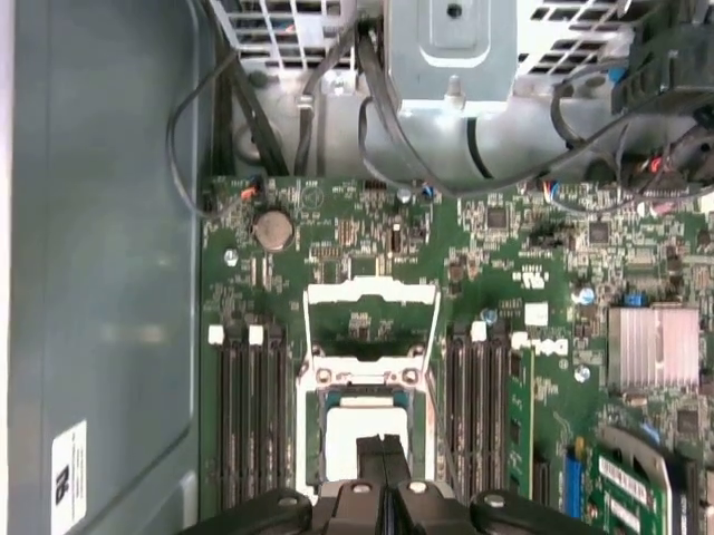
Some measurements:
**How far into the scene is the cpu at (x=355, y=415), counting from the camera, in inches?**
9.2 inches

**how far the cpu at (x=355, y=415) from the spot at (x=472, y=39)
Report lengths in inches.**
7.2 inches

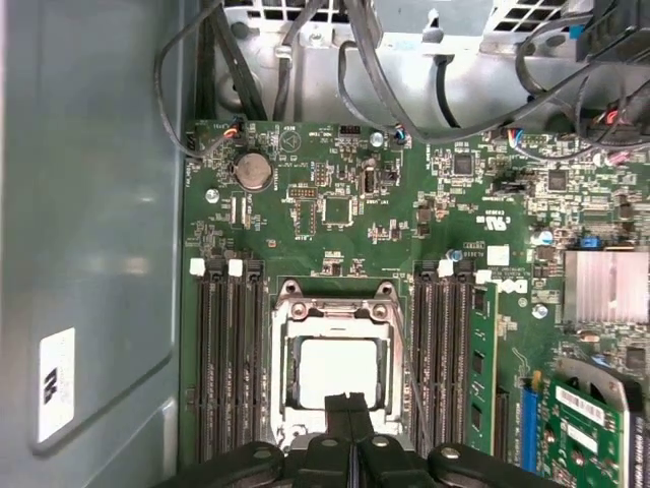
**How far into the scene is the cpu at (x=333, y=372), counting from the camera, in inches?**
8.9 inches

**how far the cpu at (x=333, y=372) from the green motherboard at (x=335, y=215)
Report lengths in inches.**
3.5 inches

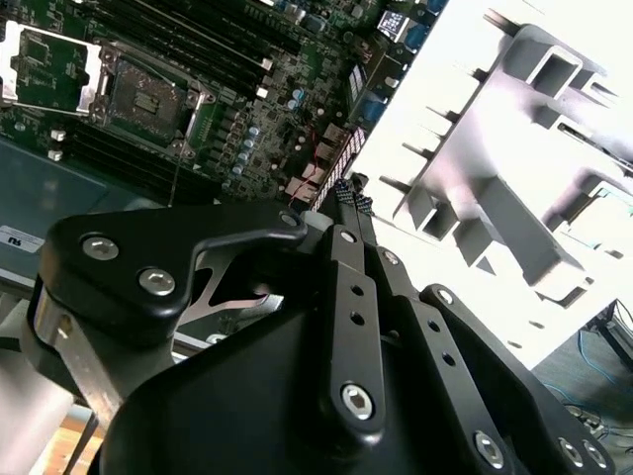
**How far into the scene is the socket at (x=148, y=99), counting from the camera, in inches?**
13.0 inches

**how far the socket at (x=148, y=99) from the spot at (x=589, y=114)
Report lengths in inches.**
15.0 inches

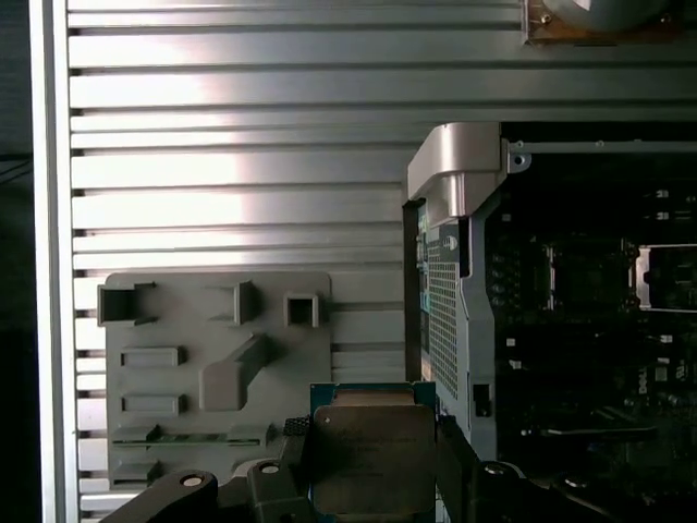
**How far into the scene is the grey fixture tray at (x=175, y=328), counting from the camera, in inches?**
16.5 inches

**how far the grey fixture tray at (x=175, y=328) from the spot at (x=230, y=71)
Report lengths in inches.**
10.2 inches

